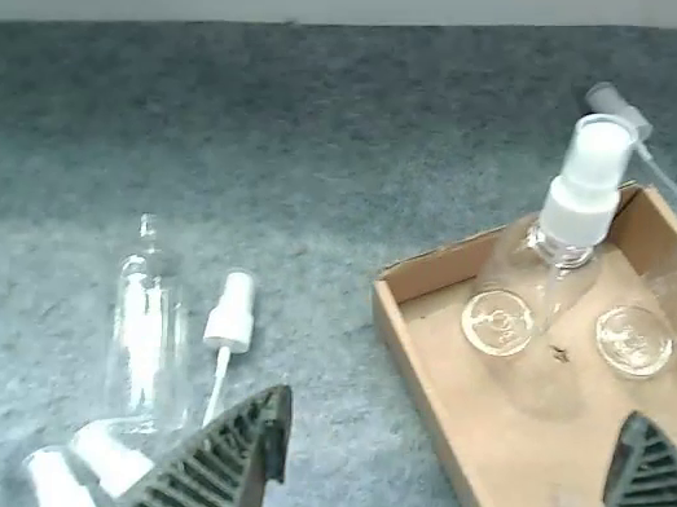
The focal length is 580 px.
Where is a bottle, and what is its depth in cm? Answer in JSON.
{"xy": [539, 269], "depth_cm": 23.2}
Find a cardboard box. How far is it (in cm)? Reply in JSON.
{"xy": [527, 463], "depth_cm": 28.4}
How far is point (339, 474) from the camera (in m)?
0.28
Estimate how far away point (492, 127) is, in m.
0.36
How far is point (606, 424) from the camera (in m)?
0.29
